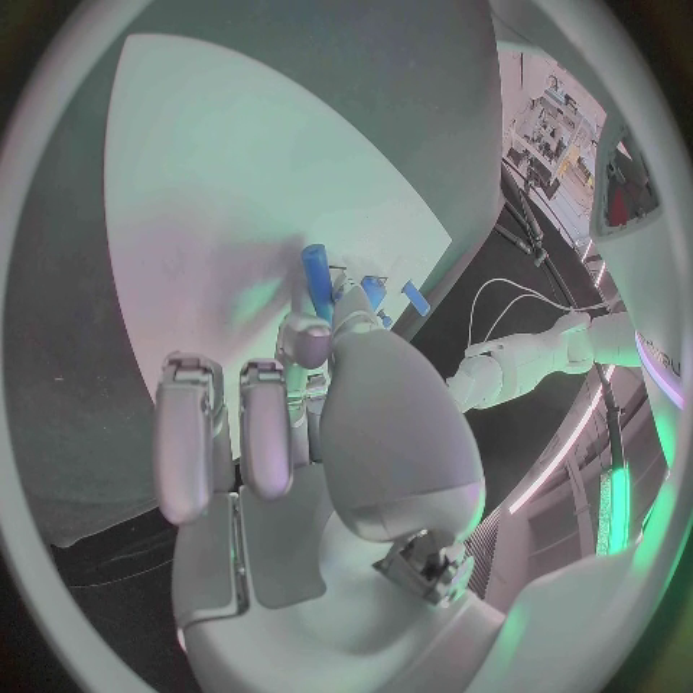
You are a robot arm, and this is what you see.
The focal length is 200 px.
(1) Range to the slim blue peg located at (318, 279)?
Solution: 0.114 metres.
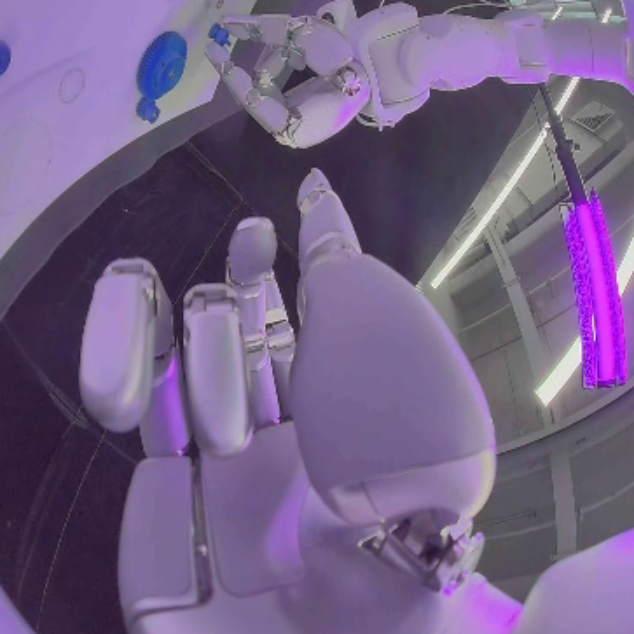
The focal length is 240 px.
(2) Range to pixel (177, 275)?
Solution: 0.734 metres.
